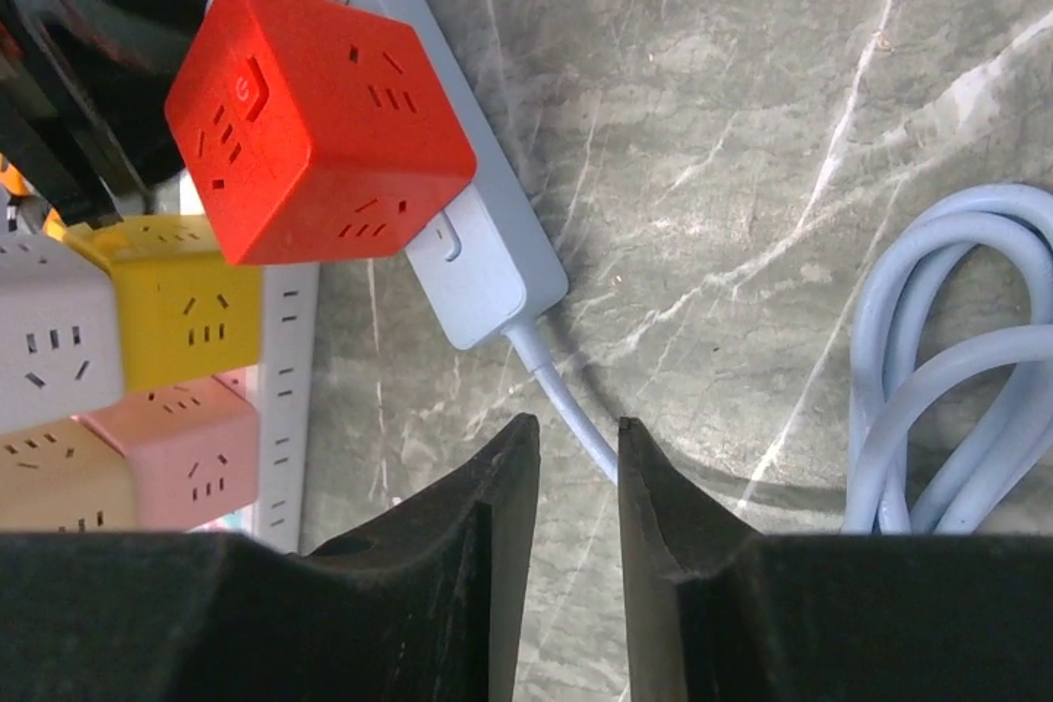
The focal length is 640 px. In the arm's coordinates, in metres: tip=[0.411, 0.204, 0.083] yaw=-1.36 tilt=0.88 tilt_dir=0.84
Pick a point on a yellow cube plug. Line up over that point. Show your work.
Yellow cube plug: at (186, 296)
Going straight down, the gripper lands at: (708, 371)
Error right in the picture ≈ -0.204 m
Error up in the picture ≈ 0.018 m
Picture right, in the arm's axes = (cos(yaw), sin(yaw)) = (cos(-1.36), sin(-1.36)) = (0.209, -0.978)
Picture up, in the arm's axes = (-sin(yaw), cos(yaw)) = (0.978, 0.209)
Move = error right × picture right + error up × picture up = -0.204 × (0.209, -0.978) + 0.018 × (0.978, 0.209) = (-0.025, 0.203) m
New position = tip + move = (0.411, 0.204) + (-0.025, 0.203) = (0.386, 0.407) m
Length of the move = √((-0.025)² + 0.203²) = 0.205 m
Lined up before moving (within 0.02 m)? 0.205 ≥ 0.02, so no
